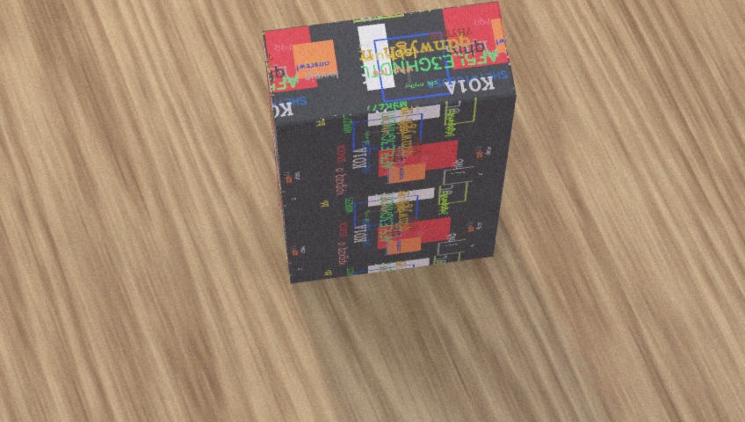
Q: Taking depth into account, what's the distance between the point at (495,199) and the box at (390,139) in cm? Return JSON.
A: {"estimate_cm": 8.7}
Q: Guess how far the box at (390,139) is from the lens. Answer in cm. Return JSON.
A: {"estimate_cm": 82.2}
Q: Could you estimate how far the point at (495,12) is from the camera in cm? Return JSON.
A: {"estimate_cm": 81.6}
